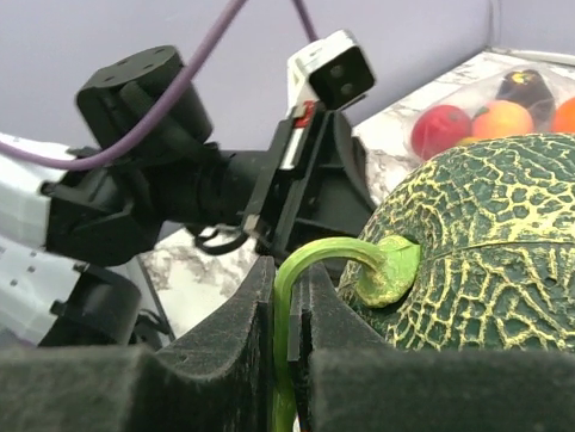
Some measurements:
Question: What's the camera depth reading for the point at (242, 42)?
A) 7 in B) 14 in C) 4 in D) 27 in
Answer: D

Question: I'm trying to figure out if the point at (167, 144) or the point at (1, 339) is closer to the camera. Which?
A) the point at (1, 339) B) the point at (167, 144)
Answer: B

Question: Work out how far the point at (10, 248) is from the camera's viewpoint.
A) 16 in B) 26 in
Answer: A

Question: Tell me the distance from the viewpoint to the point at (414, 87).
A) 17 in B) 8 in C) 34 in
Answer: C

Question: please estimate depth for the point at (17, 179)
A) 13 in B) 27 in
Answer: A

Question: How far away from the viewer does the point at (209, 355) sit?
A) 3 in B) 1 in
Answer: A

